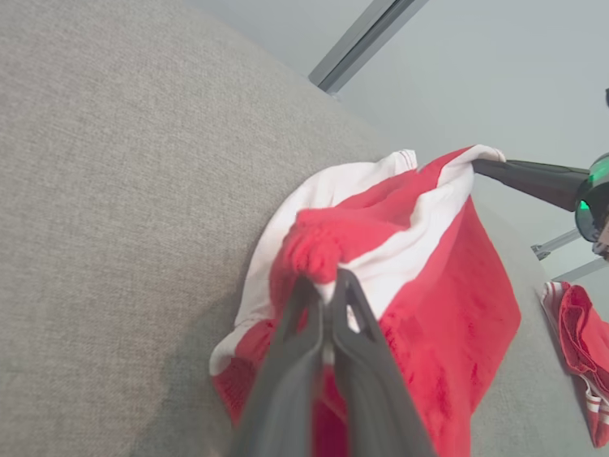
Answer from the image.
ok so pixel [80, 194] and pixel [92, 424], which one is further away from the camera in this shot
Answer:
Pixel [80, 194].
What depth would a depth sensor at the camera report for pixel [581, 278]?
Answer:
1150 mm.
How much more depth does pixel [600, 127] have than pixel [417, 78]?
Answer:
139 mm.
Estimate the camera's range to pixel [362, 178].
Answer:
283 mm.
